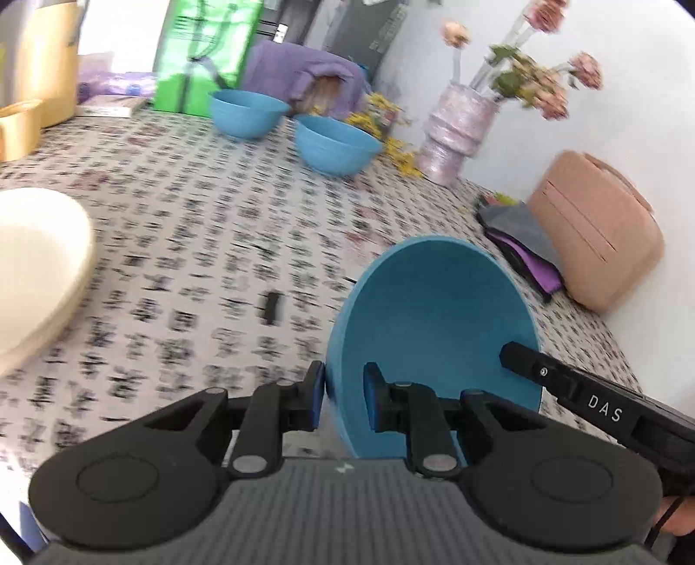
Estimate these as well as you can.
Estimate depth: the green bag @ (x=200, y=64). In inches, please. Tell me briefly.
Maybe 19.0 in.
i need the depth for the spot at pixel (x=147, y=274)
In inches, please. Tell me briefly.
Roughly 9.4 in from the viewpoint.
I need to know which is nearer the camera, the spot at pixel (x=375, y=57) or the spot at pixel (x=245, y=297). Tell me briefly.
the spot at pixel (x=245, y=297)
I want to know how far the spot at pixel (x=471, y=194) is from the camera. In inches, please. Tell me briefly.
Close to 30.2 in.
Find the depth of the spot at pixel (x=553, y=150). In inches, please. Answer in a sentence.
That's 29.0 in.
